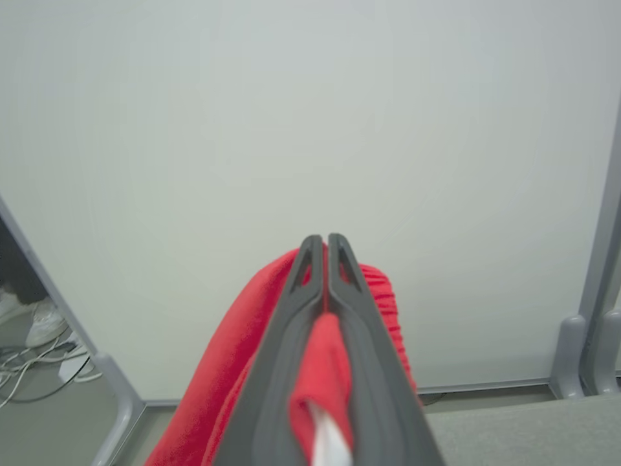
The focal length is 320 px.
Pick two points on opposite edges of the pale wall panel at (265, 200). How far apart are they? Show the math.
True span: about 97.0 cm
Edge pixels: (3, 200), (600, 200)
Span in the image = 600 - 3 = 597 px
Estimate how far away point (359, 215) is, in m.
0.49
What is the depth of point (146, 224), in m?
0.52
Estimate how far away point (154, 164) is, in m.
0.48
